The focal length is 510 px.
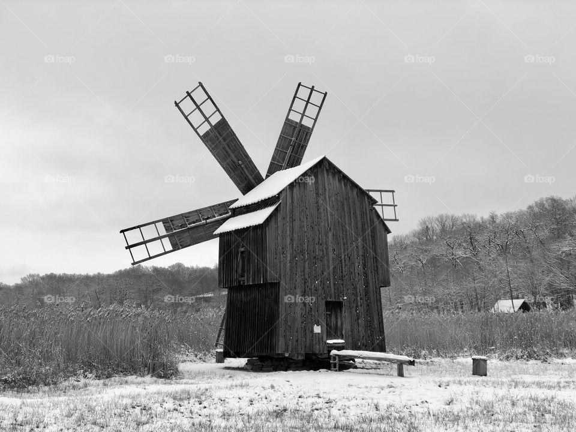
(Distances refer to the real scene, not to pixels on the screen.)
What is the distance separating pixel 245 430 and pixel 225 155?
14.7 meters

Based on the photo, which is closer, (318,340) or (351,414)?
(351,414)

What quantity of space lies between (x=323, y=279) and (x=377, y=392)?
735 cm

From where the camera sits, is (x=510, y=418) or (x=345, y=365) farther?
(x=345, y=365)

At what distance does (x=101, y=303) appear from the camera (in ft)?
56.7

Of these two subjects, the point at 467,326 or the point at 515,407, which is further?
the point at 467,326

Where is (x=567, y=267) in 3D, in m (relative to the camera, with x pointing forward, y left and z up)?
(50.75, -27.85, -5.17)

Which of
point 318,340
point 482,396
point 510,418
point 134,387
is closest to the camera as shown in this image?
point 510,418

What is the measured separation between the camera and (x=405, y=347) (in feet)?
78.6

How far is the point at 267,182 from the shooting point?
2077cm

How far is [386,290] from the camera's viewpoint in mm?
64062

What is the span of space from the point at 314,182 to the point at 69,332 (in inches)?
379

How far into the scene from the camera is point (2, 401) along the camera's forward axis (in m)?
9.50

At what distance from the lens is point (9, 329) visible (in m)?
13.3

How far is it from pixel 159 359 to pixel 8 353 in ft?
13.4

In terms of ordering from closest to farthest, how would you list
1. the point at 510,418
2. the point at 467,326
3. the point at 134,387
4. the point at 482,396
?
the point at 510,418
the point at 482,396
the point at 134,387
the point at 467,326

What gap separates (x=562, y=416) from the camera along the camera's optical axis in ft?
26.5

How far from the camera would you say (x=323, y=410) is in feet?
30.8

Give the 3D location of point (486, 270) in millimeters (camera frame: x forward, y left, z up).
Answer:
(57969, -22582, -6252)

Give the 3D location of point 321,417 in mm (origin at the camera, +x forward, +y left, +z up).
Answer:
(8625, -564, -3421)

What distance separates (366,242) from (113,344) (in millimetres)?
9885

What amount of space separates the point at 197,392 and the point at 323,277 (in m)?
8.29

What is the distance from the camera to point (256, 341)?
59.1ft
